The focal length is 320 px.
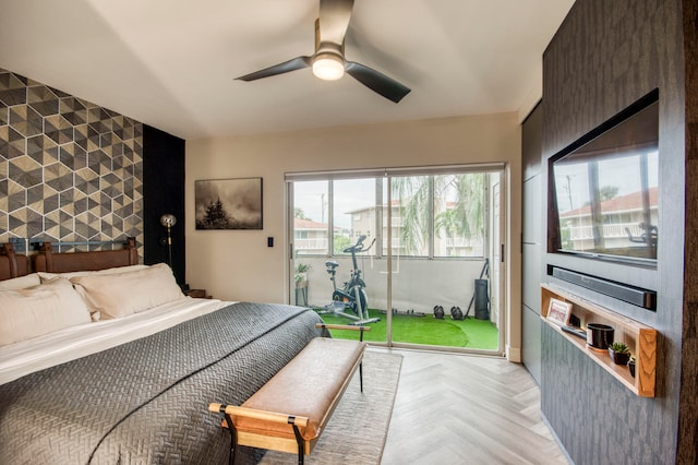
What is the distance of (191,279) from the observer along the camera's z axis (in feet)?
13.4

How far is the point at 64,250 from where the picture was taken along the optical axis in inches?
109

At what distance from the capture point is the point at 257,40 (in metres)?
2.02

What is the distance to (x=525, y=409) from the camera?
2285mm

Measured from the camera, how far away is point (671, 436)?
102 centimetres

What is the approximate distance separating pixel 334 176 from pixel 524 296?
233 centimetres

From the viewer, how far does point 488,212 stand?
3502 millimetres

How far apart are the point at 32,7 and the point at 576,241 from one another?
3191 millimetres

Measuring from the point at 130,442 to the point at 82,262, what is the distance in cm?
242

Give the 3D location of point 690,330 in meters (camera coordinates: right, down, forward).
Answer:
(1.05, 0.30, 0.97)

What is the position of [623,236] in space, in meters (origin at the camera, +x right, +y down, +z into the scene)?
(1.10, 0.02, 1.28)

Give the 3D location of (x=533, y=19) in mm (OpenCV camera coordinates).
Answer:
(1048, -1209, 1805)

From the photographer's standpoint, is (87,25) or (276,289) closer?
(87,25)

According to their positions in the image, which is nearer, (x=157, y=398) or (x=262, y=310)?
(x=157, y=398)

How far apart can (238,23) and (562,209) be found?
7.13 feet

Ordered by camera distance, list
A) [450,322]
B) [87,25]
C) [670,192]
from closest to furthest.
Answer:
[670,192] < [87,25] < [450,322]

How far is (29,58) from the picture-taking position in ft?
7.23

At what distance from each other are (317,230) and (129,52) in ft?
7.82

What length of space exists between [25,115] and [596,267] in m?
3.96

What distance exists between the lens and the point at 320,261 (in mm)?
3920

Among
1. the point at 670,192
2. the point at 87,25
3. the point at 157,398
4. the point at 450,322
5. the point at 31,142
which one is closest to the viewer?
the point at 670,192

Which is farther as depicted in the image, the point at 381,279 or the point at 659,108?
the point at 381,279

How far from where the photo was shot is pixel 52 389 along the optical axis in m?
1.32
